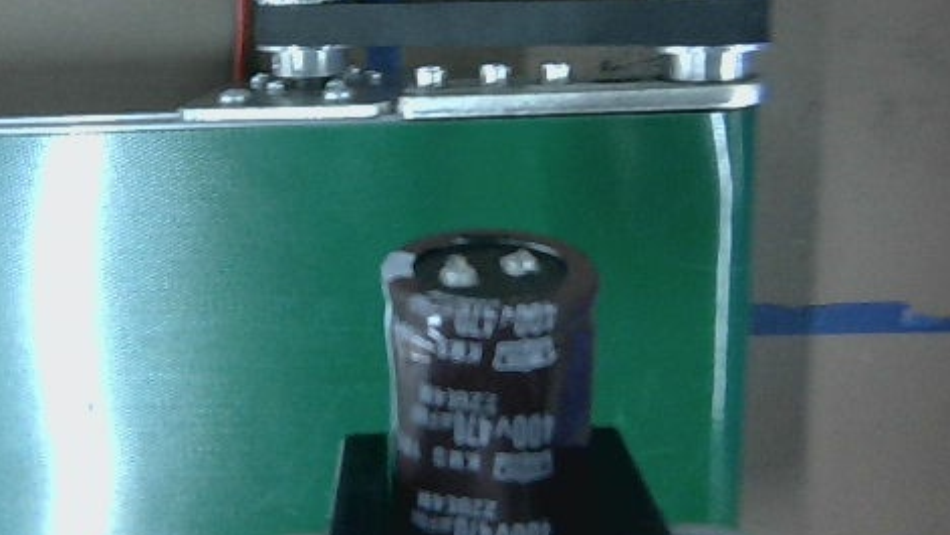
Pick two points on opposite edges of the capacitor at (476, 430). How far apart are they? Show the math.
Physical size ≈ 2.7 cm
Opposite edges: (394, 430), (587, 430)
Apparent size = 587 - 394 = 193 px
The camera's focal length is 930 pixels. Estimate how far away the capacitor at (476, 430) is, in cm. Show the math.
Distance from the camera = focal length × physical size / apparent size = 930 × 2.7 / 193 = 13.0 cm
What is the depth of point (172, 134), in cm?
21.9
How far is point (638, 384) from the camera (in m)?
0.224
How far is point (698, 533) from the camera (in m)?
0.118
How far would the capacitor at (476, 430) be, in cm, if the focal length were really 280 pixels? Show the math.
Distance from the camera = focal length × physical size / apparent size = 280 × 2.7 / 193 = 3.9 cm
